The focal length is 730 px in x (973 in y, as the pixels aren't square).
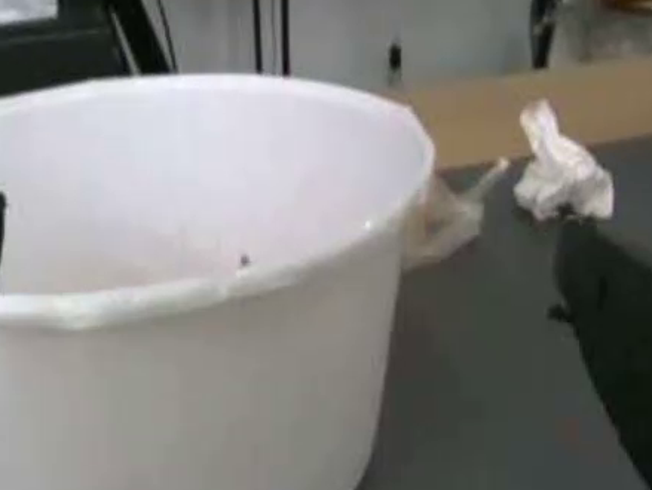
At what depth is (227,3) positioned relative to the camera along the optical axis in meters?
2.929

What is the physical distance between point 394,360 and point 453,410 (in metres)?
0.040

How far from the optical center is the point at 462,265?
428 millimetres

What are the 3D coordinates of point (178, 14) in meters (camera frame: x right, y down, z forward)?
(-0.597, -0.704, 2.865)

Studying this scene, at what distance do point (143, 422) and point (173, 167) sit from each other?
0.614 feet

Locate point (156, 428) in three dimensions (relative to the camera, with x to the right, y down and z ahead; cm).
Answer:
(-4.7, 3.8, 19.5)

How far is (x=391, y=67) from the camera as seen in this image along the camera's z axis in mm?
3335

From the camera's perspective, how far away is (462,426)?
1.003ft

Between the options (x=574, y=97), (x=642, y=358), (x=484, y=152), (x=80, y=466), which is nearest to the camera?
(x=642, y=358)

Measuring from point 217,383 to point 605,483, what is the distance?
159mm

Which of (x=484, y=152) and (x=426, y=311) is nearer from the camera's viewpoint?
(x=426, y=311)

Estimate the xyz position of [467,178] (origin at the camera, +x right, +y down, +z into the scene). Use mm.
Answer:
(101, -37, 546)

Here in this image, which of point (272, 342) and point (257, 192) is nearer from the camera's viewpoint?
point (272, 342)

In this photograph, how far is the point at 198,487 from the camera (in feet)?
0.689

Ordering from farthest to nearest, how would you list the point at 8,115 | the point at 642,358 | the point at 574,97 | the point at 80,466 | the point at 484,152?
the point at 574,97, the point at 484,152, the point at 8,115, the point at 80,466, the point at 642,358

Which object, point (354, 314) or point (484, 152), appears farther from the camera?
point (484, 152)

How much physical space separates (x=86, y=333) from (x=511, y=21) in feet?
11.593

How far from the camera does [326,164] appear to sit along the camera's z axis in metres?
0.328

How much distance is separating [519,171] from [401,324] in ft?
0.714

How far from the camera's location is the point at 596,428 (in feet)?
1.008

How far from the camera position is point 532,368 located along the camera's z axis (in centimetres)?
34.0

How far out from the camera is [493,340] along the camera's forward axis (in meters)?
0.359

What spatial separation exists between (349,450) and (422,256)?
0.183 meters
